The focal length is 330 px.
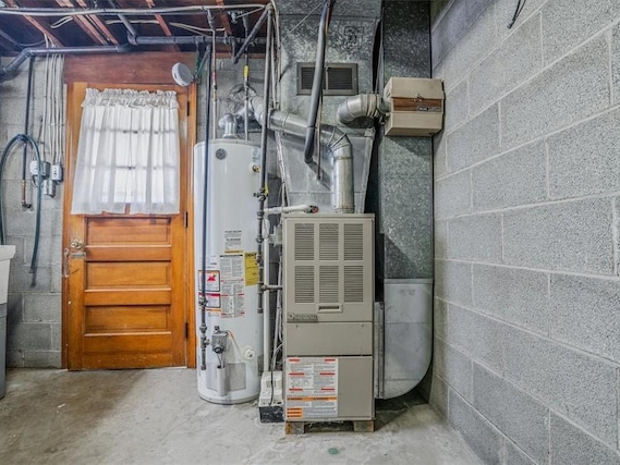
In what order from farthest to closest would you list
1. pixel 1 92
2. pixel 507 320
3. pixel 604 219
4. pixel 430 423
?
pixel 1 92 → pixel 430 423 → pixel 507 320 → pixel 604 219

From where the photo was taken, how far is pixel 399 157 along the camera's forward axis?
206 centimetres

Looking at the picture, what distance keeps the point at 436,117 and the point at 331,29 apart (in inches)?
36.0

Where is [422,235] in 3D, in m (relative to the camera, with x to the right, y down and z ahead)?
(0.70, 0.02, 2.05)

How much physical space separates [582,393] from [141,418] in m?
2.14

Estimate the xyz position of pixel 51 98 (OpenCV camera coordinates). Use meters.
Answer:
(-2.14, -1.11, 2.66)

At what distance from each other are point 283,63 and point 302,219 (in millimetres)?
1133

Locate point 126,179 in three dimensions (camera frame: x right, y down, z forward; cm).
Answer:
(-143, -42, 252)

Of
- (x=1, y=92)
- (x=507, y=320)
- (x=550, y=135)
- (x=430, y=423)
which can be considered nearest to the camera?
(x=550, y=135)

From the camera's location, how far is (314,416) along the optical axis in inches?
69.8

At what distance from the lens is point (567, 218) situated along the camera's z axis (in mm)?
1119

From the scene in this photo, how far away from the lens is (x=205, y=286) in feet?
6.99

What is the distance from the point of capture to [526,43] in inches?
51.2

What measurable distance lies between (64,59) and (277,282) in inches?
100

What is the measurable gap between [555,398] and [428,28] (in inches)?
83.2

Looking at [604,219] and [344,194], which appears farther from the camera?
[344,194]

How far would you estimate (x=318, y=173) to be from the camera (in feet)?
7.04

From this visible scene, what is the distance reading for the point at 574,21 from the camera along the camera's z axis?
1.09 m

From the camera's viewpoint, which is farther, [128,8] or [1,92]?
[1,92]

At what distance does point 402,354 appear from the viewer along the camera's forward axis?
1988 mm

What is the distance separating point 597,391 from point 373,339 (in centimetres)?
97

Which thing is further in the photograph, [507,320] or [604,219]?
[507,320]

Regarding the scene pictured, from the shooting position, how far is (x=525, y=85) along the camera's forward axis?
4.29 feet
